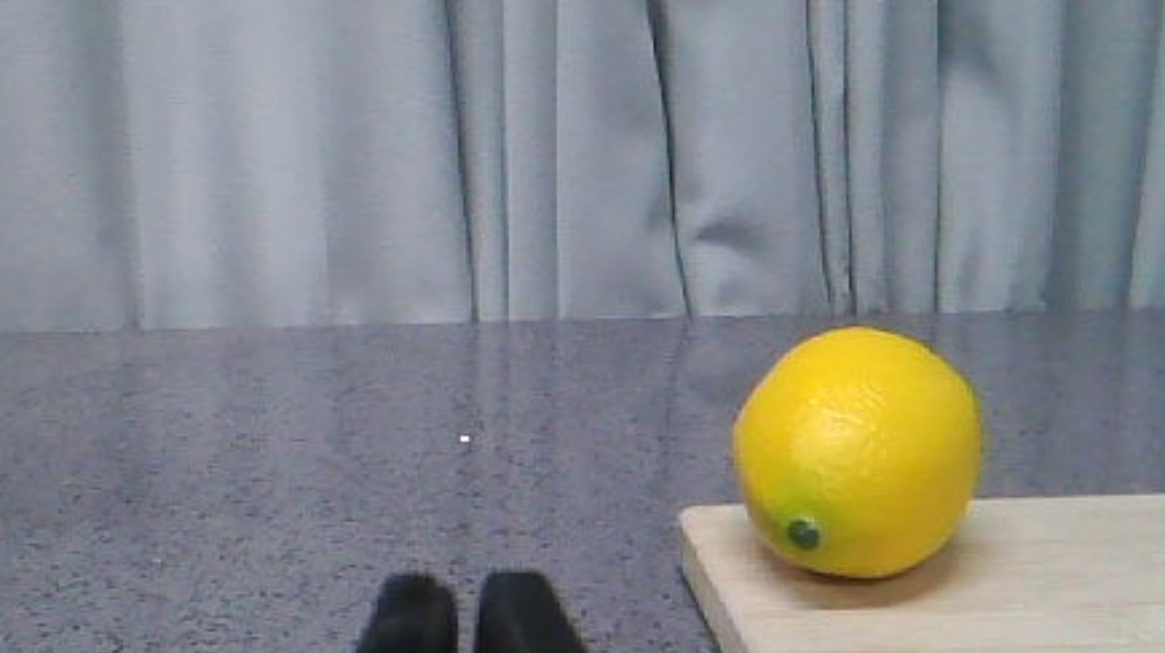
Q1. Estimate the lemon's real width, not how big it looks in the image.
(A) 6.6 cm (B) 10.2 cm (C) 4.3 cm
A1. (A) 6.6 cm

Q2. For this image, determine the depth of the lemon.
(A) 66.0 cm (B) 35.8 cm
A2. (B) 35.8 cm

